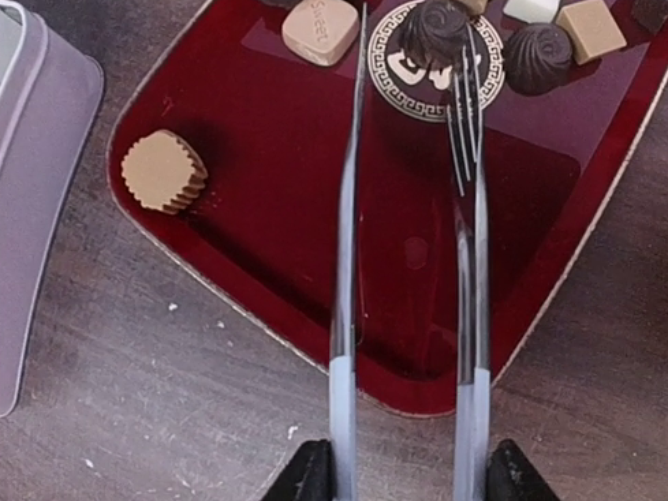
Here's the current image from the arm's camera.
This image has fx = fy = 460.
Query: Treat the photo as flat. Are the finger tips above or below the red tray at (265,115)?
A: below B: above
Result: A: below
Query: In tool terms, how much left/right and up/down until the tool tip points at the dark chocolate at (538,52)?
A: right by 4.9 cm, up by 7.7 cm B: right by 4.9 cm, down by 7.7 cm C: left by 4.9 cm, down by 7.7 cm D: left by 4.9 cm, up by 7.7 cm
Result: A: right by 4.9 cm, up by 7.7 cm
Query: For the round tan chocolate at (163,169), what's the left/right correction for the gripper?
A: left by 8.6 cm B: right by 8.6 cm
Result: A: left by 8.6 cm
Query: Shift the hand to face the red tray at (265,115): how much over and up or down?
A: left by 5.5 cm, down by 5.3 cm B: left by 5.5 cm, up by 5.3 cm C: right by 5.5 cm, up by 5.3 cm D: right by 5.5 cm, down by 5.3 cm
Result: B: left by 5.5 cm, up by 5.3 cm
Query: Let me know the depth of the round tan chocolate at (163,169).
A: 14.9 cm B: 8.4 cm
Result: A: 14.9 cm
